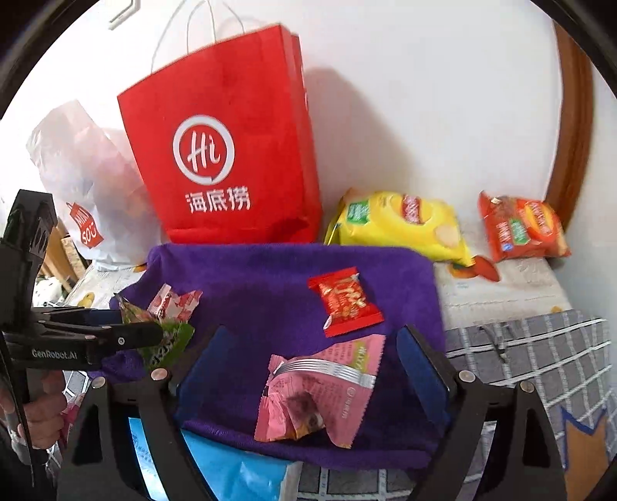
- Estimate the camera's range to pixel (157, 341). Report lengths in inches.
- 5.8 in
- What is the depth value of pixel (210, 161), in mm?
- 232 mm
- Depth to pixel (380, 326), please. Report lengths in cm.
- 20.8 cm
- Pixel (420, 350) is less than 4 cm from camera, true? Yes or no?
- no
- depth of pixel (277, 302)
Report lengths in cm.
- 24.5 cm
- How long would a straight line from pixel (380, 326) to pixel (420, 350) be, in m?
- 0.127 m
